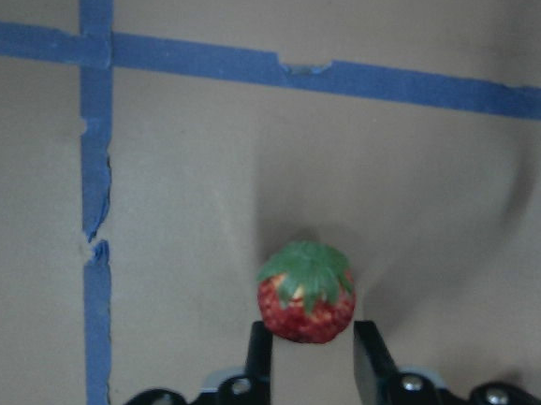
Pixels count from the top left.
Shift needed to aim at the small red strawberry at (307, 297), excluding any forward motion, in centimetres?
0.3 cm to the left, 2.6 cm up

